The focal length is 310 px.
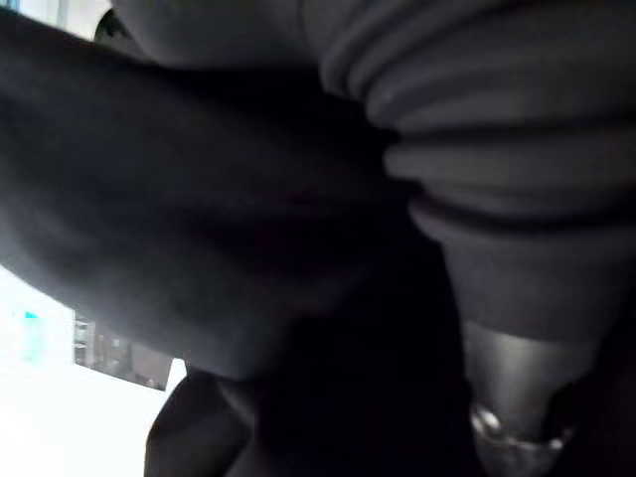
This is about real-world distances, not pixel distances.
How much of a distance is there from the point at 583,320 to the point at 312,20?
0.082 metres

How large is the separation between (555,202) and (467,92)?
0.077 feet

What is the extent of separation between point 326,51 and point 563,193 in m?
0.053

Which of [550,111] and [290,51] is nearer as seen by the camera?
[550,111]

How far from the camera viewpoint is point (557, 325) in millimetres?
64

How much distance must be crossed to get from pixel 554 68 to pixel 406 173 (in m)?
0.030

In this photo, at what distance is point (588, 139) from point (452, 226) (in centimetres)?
2.4

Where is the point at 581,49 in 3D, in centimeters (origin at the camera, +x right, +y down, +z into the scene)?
(3.5, -2.8, 4.1)

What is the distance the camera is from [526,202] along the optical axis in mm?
54

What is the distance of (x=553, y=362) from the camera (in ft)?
0.226

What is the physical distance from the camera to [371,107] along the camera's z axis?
0.068 metres

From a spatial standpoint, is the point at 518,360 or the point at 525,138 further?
the point at 518,360

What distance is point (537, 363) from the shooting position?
0.070 metres

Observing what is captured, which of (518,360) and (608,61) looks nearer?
(608,61)

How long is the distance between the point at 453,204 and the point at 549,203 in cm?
1.6

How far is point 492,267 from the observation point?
0.062 meters

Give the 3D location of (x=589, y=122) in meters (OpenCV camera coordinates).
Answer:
(0.040, -0.020, 0.046)

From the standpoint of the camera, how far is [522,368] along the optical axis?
0.072 metres

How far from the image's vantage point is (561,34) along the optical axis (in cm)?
4.1

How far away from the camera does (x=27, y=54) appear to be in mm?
79

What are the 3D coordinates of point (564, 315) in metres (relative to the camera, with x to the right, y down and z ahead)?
(0.048, 0.012, 0.062)
